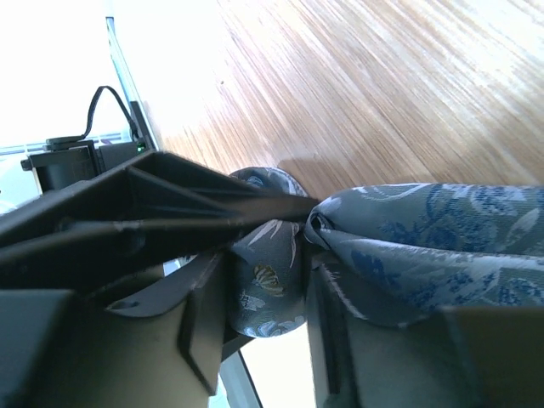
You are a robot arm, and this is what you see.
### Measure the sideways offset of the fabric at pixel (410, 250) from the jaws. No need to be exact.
right: 4 centimeters

